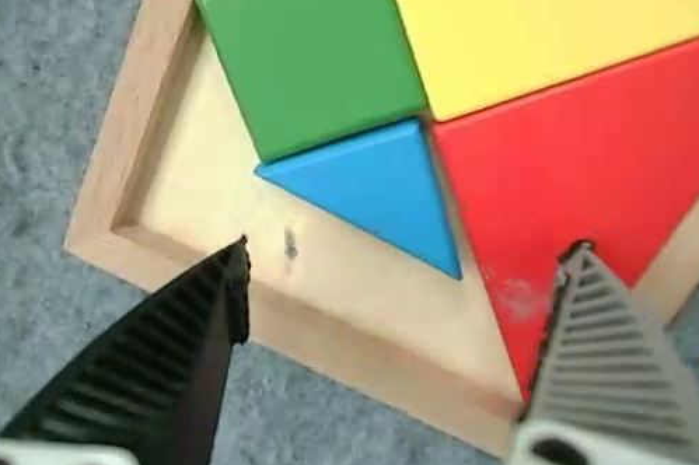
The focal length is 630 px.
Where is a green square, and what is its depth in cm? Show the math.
Pixel: (313, 41)
Opposite edges: (227, 72), (400, 15)
Size in pixels = √((400 − 227)² + (72 − 15)²) = 182 px
Physical size ≈ 3.5 cm
Distance = focal length × physical size ÷ size in pixels = 630 × 3.5 ÷ 182 = 12.1 cm
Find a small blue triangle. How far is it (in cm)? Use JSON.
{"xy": [377, 191], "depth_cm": 12.6}
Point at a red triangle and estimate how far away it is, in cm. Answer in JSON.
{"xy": [601, 153], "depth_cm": 11.7}
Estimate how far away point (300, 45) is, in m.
0.120
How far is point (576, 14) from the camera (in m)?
0.110
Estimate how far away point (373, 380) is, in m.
0.141
